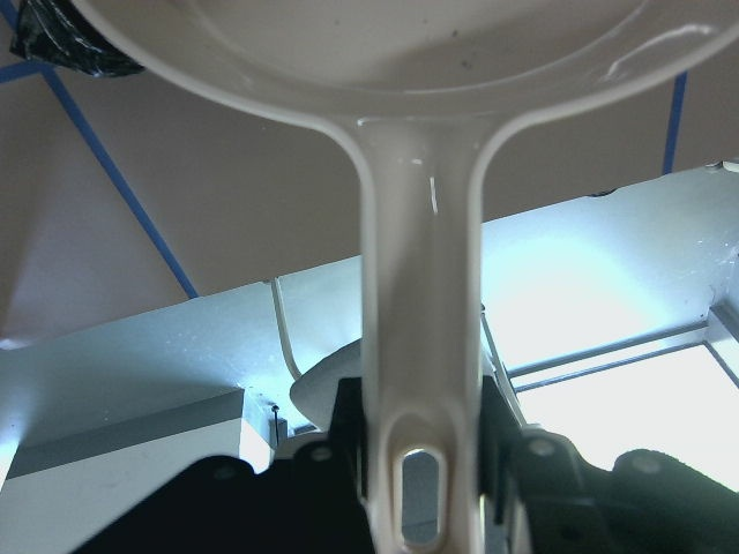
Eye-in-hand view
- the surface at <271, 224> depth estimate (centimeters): 49
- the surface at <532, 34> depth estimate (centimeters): 17
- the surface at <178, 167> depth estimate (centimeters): 44
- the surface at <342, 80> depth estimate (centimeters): 18
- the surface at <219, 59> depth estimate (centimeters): 17
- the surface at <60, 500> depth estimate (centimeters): 179
